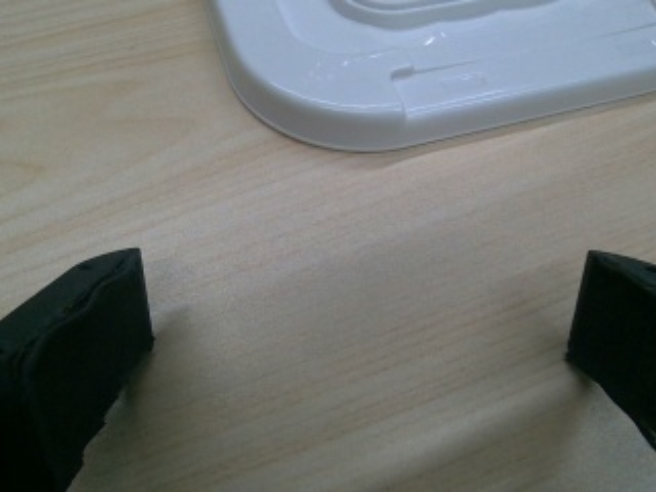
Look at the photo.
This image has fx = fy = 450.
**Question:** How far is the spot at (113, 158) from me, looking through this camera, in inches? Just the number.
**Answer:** 4.7

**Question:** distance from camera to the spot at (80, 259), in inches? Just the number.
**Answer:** 4.2

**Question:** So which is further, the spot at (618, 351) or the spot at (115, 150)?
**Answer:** spot at (115, 150)

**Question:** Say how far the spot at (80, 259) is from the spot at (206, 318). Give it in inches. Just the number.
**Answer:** 1.4

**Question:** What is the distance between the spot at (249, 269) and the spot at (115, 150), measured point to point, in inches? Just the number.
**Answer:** 2.1

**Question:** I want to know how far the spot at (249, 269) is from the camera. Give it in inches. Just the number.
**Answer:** 4.2

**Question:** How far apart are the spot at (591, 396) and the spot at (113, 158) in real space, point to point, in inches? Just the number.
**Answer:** 5.1

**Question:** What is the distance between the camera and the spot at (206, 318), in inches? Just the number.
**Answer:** 4.0

